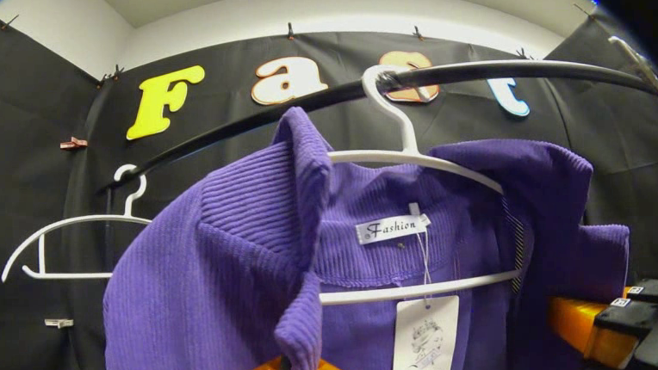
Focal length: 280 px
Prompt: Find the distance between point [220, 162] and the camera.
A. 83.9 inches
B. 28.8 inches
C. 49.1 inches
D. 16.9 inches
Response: B

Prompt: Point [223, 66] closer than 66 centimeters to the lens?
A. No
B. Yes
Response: A

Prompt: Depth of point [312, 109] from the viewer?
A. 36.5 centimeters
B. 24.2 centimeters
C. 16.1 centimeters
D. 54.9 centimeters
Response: B

